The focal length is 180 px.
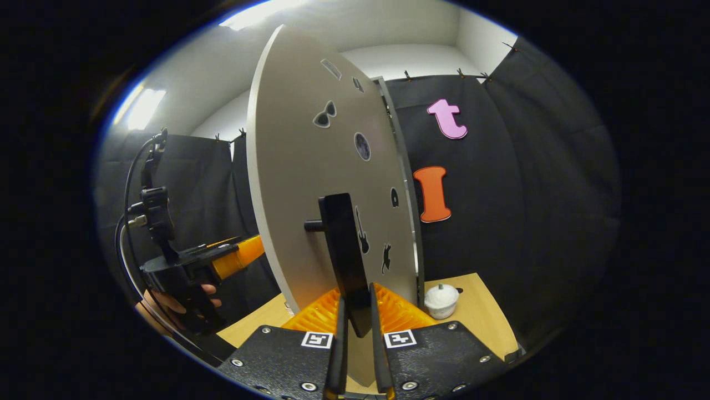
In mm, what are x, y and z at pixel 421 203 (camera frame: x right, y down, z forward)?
(321, -5, 826)

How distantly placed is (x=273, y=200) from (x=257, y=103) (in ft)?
0.305

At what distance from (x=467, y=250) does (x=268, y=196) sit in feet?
3.154

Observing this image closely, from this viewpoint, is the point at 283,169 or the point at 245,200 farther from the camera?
the point at 245,200

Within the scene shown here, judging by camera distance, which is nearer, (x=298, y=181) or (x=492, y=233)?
(x=298, y=181)

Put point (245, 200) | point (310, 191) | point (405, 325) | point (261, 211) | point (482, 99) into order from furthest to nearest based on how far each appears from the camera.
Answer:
point (245, 200)
point (482, 99)
point (310, 191)
point (261, 211)
point (405, 325)

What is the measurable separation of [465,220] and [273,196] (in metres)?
0.894

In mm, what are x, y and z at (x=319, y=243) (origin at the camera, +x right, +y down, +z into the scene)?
(-31, 38, 147)

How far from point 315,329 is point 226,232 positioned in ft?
4.417

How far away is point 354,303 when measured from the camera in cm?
11.9

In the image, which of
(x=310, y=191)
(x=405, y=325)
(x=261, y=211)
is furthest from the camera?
(x=310, y=191)

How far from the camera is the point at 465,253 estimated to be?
2.537 ft

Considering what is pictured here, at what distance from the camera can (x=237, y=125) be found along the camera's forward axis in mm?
1118

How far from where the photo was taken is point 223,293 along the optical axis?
0.879 meters

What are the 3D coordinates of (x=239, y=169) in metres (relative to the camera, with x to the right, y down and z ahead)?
(-0.812, -0.275, 1.027)

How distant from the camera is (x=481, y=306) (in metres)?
0.462

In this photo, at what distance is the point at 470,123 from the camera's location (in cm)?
70.5

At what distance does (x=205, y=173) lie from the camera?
40.83 inches

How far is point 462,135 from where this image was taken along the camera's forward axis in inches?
28.73

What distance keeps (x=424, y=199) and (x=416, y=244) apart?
46.7 centimetres

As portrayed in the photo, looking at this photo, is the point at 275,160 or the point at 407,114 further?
the point at 407,114

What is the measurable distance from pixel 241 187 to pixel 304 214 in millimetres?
1161

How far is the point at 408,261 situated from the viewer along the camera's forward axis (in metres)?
0.372
